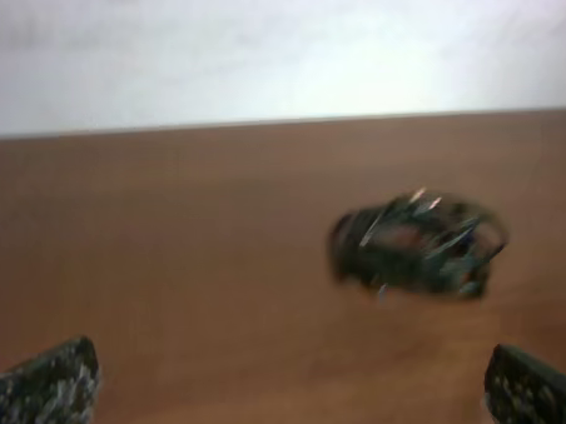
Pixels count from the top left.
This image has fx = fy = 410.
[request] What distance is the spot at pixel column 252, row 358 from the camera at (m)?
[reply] It's roughly 0.306 meters from the lens.
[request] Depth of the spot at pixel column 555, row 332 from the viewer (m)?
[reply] Somewhere near 0.327 meters.
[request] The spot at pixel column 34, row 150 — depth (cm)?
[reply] Close to 53.9 centimeters.
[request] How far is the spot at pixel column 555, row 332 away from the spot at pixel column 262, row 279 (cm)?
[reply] roughly 25.4 centimeters
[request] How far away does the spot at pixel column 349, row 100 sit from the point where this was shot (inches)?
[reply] Approximately 25.0 inches.
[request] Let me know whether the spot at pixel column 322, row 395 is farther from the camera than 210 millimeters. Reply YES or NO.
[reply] YES
